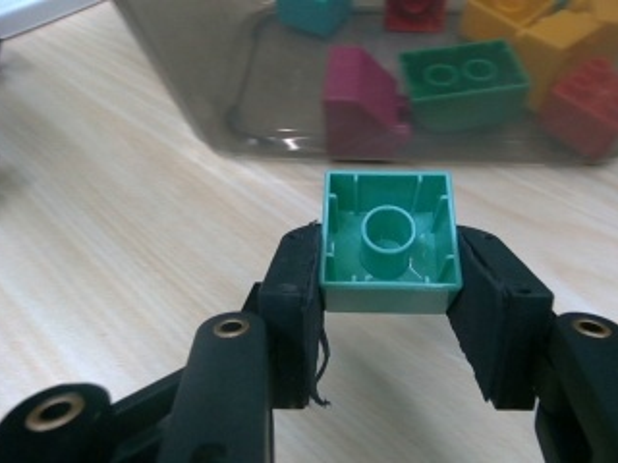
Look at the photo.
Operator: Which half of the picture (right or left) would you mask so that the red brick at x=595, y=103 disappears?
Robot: right
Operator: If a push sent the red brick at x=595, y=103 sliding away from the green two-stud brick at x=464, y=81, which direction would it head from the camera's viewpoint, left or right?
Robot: right
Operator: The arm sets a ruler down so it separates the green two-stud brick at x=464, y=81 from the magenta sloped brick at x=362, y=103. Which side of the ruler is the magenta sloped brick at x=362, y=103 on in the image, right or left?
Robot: left
